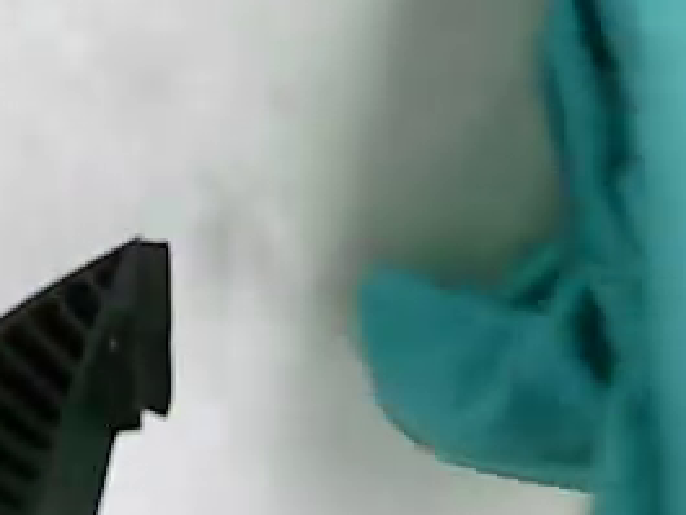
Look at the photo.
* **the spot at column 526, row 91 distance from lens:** 21.2 cm.
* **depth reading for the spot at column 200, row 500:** 25.2 cm.
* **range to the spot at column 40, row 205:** 21.4 cm.
